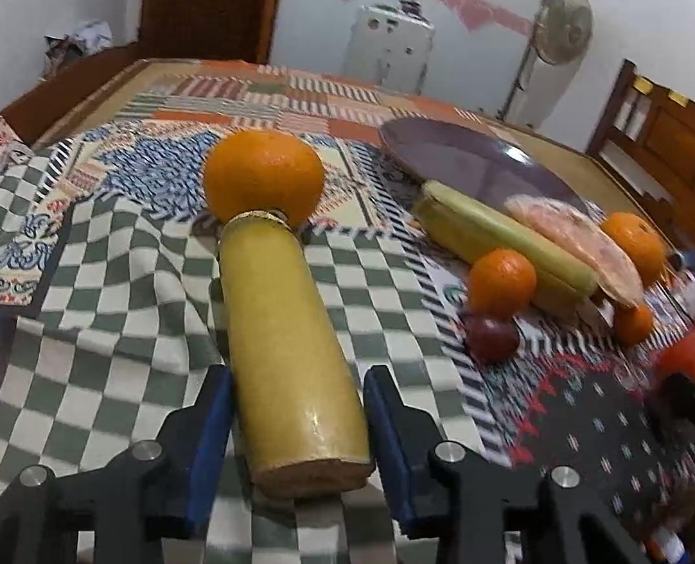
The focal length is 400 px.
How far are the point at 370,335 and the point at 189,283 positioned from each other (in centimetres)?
8.3

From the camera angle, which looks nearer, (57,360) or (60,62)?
(57,360)

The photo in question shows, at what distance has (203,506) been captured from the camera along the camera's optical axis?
0.215ft

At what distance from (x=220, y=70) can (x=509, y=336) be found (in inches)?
46.86

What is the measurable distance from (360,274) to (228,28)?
2.672 metres

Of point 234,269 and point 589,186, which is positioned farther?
point 589,186

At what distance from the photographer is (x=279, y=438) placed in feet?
0.301

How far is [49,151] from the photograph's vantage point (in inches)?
9.10

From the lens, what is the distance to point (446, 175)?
0.303m

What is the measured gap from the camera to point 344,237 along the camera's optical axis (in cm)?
22.1

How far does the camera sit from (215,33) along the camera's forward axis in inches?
84.34

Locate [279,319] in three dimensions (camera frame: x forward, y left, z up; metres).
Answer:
(0.118, 0.021, -0.011)

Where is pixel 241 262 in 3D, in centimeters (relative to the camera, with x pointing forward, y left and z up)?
(14.0, 3.9, 0.7)

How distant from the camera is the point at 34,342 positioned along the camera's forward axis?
0.111m

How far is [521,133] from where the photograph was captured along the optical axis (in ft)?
4.498

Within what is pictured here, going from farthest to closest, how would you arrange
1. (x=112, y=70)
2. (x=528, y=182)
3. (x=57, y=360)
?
(x=112, y=70)
(x=528, y=182)
(x=57, y=360)

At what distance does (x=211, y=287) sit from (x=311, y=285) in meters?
0.057

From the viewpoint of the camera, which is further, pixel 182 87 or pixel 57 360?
pixel 182 87

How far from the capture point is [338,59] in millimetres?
1892

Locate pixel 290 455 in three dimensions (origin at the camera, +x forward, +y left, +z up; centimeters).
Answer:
(8.8, 1.3, -4.2)

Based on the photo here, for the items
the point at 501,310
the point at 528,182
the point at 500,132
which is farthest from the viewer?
the point at 500,132

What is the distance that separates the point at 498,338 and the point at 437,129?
0.854ft

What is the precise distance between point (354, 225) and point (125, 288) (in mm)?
135
